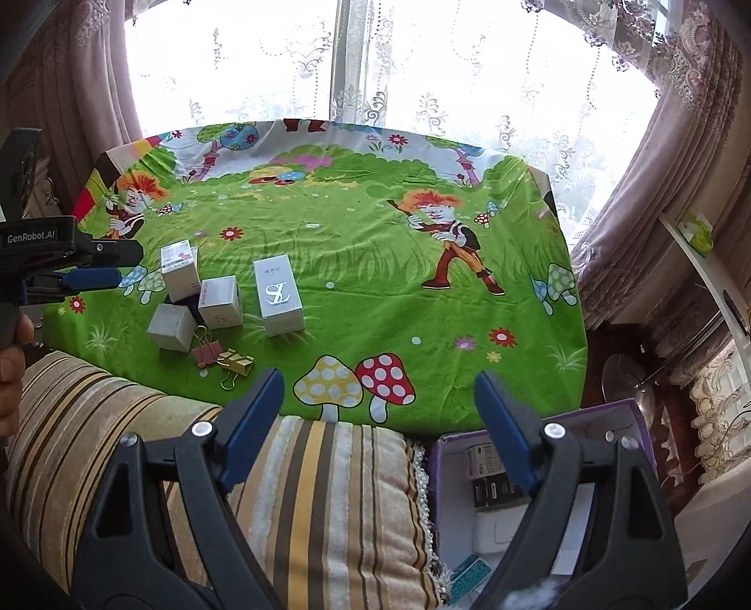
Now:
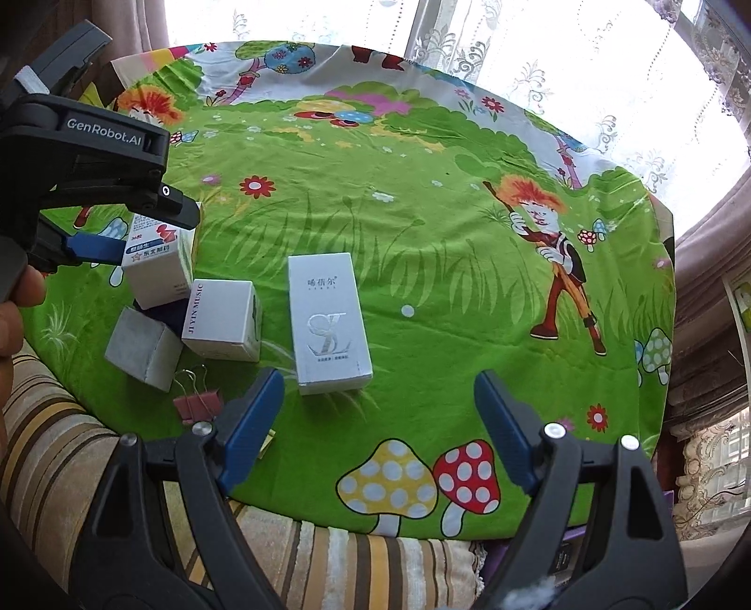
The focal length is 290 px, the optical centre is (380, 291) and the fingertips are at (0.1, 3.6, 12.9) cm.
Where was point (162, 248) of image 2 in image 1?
[184, 262]
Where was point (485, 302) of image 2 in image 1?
[385, 273]
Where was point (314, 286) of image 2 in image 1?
[268, 273]
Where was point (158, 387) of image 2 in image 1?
[182, 345]
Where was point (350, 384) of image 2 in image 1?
[292, 320]
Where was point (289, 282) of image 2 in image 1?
[255, 273]
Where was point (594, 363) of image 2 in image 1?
[490, 300]
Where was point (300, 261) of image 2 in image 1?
[260, 263]
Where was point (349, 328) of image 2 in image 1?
[289, 288]
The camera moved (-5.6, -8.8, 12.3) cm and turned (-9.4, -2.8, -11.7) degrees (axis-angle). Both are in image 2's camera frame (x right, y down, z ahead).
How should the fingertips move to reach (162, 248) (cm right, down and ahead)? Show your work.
Match in image 1: (184, 262)
Lens distortion: too large to triangulate
Depth by eye ~ 13.0 cm
Right of the camera ~ -12.5 cm
Down from the camera ~ -2.5 cm
From the fingertips = (right, down, depth) - fingertips = (-12.5, -2.5, 13.0) - (0.1, 3.6, 12.9) = (-12.6, -6.1, 0.1) cm
Is that point where the fingertips would close? no
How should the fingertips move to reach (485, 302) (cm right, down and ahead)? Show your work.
Match in image 1: (385, 273)
Lens distortion: too large to triangulate
Depth by eye ~ 23.6 cm
Right of the camera ~ 9.0 cm
Down from the camera ~ 0.9 cm
From the fingertips = (right, down, depth) - fingertips = (9.0, 0.9, 23.6) - (0.1, 3.6, 12.9) = (8.9, -2.7, 10.7) cm
Is that point where the fingertips would close? no
